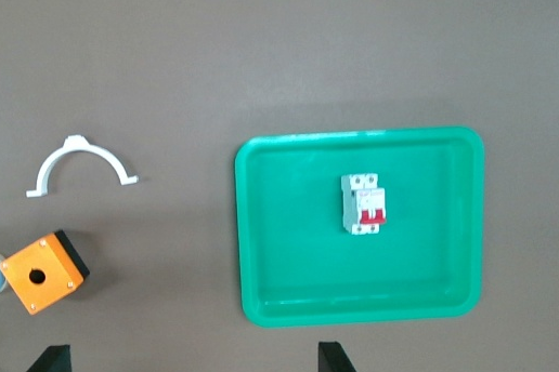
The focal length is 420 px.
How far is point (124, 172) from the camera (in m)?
0.57
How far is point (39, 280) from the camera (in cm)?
54.5
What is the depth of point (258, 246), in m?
0.59
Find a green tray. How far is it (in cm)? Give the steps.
Pixel: (310, 273)
Edge pixels: (238, 233), (481, 220)
Size in the image = sqrt((481 - 238)^2 + (233 - 220)^2) = 243 px
Actual size ≈ 33.2 cm
Distance from the camera = focal length * actual size / size in the image = 420 * 33.2 / 243 = 57.4 cm
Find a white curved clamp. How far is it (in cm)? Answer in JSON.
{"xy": [76, 143], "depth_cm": 56.4}
